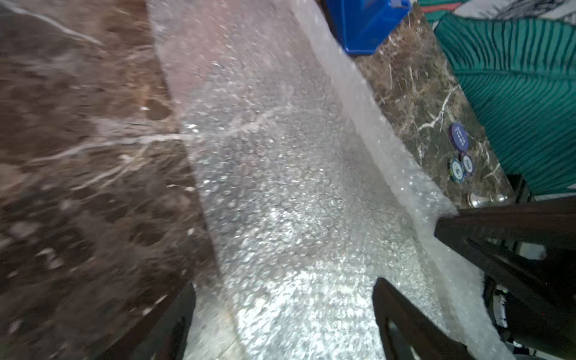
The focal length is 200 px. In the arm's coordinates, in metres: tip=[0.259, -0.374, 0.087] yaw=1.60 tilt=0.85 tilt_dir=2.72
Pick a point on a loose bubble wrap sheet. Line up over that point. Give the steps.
Loose bubble wrap sheet: at (280, 187)
Where the gripper would land: (242, 268)
Offset right in the image ≈ 0.031 m
Offset up in the image ≈ 0.062 m
Image right, in the arm's axes = (cos(yaw), sin(yaw)) = (cos(1.60), sin(1.60)) = (-0.029, 1.000)
Image up, in the arm's axes = (-sin(yaw), cos(yaw)) = (-1.000, -0.029)
Move = offset right · image right + offset up · image up = 0.031 · (-0.029, 1.000) + 0.062 · (-1.000, -0.029) = (-0.063, 0.029) m
Goal = tip + move = (0.259, -0.374) + (-0.063, 0.029) = (0.196, -0.345) m
Distance to move = √((-0.063)² + 0.029²) = 0.069 m
Lined up before moving (within 0.02 m)? 0.069 ≥ 0.02, so no
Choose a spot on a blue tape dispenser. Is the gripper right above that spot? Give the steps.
Blue tape dispenser: at (364, 25)
Where the gripper would land: (242, 268)
Offset right in the image ≈ 0.111 m
Offset up in the image ≈ 0.231 m
Image right, in the arm's axes = (cos(yaw), sin(yaw)) = (cos(1.60), sin(1.60)) = (-0.029, 1.000)
Image up, in the arm's axes = (-sin(yaw), cos(yaw)) = (-1.000, -0.029)
Move = offset right · image right + offset up · image up = 0.111 · (-0.029, 1.000) + 0.231 · (-1.000, -0.029) = (-0.234, 0.104) m
Goal = tip + move = (0.259, -0.374) + (-0.234, 0.104) = (0.025, -0.270) m
Distance to move = √((-0.234)² + 0.104²) = 0.256 m
Lined up (within 0.02 m)? 0.256 ≥ 0.02, so no
